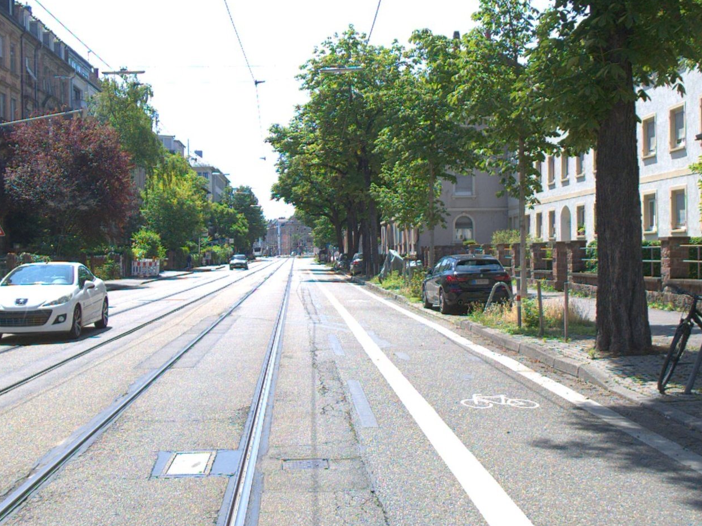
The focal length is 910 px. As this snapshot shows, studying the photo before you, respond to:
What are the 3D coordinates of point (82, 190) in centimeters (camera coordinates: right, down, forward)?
(-1347, -348, 4510)

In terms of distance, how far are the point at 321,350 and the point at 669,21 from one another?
633cm

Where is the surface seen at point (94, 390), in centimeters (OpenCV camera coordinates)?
(-274, 131, 961)

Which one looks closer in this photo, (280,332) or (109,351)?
(109,351)

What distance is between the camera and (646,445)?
7.08 m

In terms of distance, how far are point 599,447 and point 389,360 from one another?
5385 millimetres

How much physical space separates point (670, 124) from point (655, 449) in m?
31.1

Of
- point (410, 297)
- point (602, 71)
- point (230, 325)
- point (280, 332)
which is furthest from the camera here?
point (410, 297)

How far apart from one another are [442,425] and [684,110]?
2976cm

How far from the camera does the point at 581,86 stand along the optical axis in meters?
12.0

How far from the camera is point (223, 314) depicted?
21.5m

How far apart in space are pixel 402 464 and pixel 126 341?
9649mm

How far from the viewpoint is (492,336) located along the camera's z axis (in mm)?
16234

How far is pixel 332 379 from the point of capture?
1048 centimetres

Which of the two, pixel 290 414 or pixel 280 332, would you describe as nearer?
pixel 290 414

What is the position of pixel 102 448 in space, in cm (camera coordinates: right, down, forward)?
(-188, 134, 681)

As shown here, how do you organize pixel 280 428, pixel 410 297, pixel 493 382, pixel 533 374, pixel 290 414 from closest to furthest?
1. pixel 280 428
2. pixel 290 414
3. pixel 493 382
4. pixel 533 374
5. pixel 410 297

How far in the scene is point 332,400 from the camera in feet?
29.6

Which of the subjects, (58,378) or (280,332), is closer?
(58,378)

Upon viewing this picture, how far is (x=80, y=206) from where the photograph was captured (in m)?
44.2

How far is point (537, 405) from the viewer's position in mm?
8767

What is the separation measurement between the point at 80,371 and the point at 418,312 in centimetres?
1213

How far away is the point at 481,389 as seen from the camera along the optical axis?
9761 millimetres
